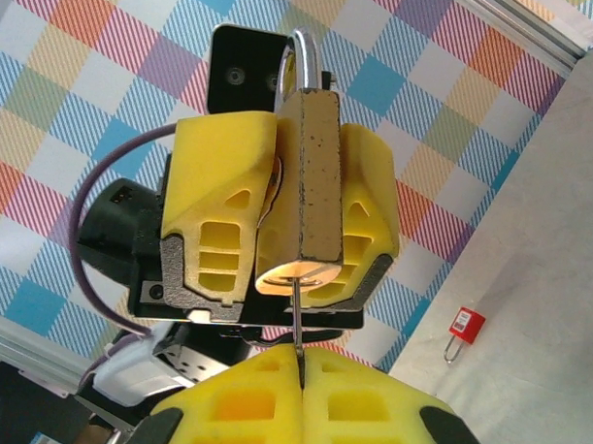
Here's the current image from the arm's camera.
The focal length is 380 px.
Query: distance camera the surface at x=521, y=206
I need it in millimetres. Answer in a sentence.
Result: From where the picture was taken, the surface at x=521, y=206 is about 627 millimetres away.
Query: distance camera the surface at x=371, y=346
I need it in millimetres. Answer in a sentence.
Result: From where the picture was taken, the surface at x=371, y=346 is about 785 millimetres away.
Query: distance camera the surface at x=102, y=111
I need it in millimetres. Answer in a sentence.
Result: From where the picture was taken, the surface at x=102, y=111 is about 698 millimetres away.
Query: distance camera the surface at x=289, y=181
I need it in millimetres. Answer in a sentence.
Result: From where the picture was taken, the surface at x=289, y=181 is about 81 millimetres away.
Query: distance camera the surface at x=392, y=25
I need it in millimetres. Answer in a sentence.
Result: From where the picture was taken, the surface at x=392, y=25 is about 727 millimetres away.
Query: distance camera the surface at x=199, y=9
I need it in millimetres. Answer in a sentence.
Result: From where the picture was taken, the surface at x=199, y=9 is about 695 millimetres away.
